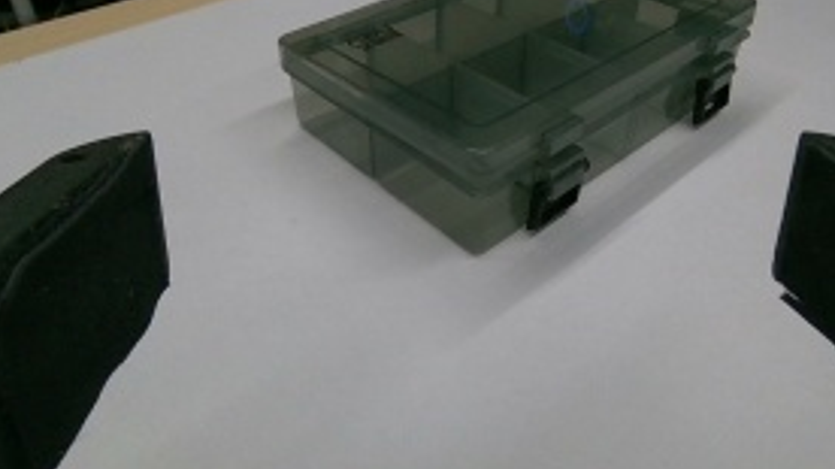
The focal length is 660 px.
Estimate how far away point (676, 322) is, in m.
0.227
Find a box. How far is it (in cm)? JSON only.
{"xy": [488, 83], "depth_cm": 27.8}
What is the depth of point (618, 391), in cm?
20.5
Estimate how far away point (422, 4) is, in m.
0.348
